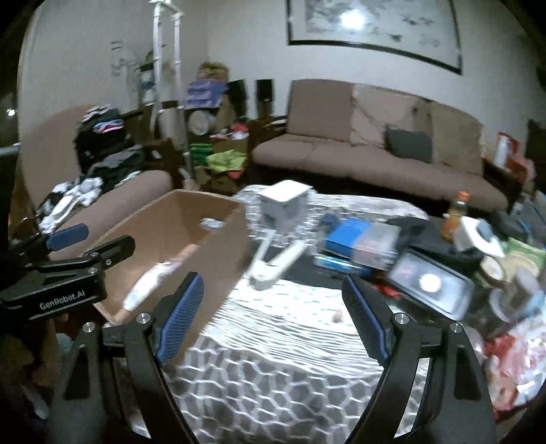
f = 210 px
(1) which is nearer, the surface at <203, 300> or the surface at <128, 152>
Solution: surface at <203, 300>
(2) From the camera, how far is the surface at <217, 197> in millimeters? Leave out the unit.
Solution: 402
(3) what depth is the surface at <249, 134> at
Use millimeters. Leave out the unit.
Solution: 1348
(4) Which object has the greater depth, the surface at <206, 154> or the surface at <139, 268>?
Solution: surface at <206, 154>
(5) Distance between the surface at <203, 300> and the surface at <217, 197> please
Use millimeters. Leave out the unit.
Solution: 196
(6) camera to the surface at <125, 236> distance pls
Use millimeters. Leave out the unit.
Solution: 145
